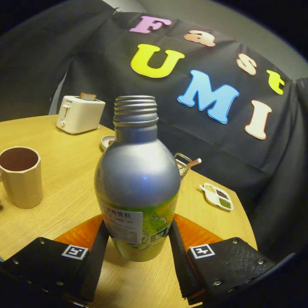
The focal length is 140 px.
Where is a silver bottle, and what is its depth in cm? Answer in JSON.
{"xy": [137, 172], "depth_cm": 7.8}
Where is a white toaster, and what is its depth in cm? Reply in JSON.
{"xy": [78, 113], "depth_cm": 54.4}
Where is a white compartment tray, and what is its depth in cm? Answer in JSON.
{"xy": [217, 197], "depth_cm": 47.2}
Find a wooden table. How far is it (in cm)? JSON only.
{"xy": [64, 172], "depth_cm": 36.0}
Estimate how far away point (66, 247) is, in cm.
6.6
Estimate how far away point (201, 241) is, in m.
0.083
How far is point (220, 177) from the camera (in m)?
0.743
